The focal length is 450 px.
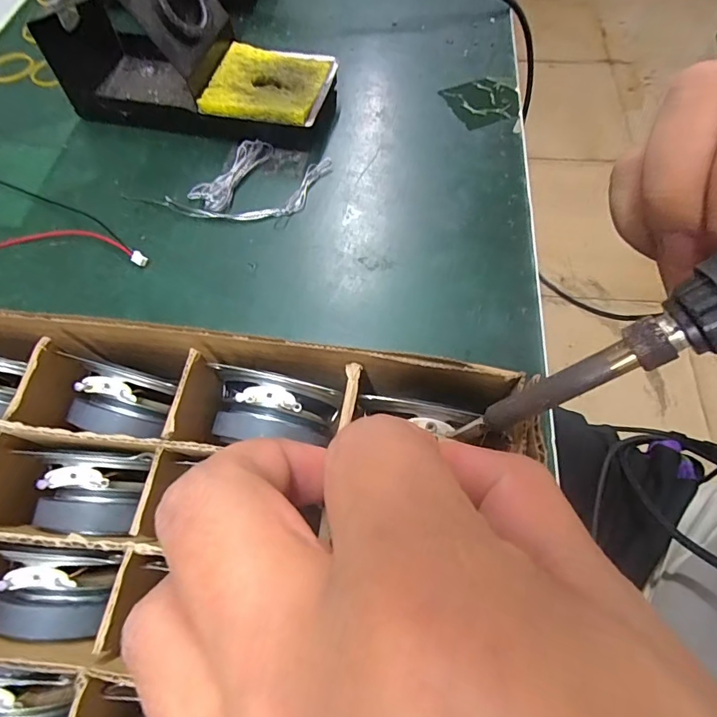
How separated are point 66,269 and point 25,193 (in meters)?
0.067

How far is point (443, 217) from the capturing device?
0.832 ft

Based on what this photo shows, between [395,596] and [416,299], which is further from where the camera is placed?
[416,299]

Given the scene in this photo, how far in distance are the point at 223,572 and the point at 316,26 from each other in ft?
1.303

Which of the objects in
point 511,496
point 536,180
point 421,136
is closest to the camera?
point 511,496

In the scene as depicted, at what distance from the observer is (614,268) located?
1154 millimetres

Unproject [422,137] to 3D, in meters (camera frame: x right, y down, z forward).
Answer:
(0.040, -0.138, 0.282)

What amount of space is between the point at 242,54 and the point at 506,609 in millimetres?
331

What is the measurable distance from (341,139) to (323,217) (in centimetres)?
6.5

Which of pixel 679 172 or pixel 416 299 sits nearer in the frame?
pixel 679 172

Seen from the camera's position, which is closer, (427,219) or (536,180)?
(427,219)

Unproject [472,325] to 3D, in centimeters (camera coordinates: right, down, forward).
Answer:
(5.5, -1.6, 22.0)

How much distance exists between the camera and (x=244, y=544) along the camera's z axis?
0.258 ft

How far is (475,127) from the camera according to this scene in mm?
288

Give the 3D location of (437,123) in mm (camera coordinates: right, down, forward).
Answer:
(51, -150, 290)

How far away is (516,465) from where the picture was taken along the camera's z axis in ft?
0.380

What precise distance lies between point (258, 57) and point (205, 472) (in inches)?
11.46

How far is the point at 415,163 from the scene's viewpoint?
10.70 inches

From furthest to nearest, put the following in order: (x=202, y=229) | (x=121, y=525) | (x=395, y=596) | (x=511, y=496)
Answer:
(x=202, y=229)
(x=121, y=525)
(x=511, y=496)
(x=395, y=596)

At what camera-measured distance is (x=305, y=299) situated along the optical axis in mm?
230

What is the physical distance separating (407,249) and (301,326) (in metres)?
0.073

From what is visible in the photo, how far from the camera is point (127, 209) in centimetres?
26.0

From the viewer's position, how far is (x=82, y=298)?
0.232 m
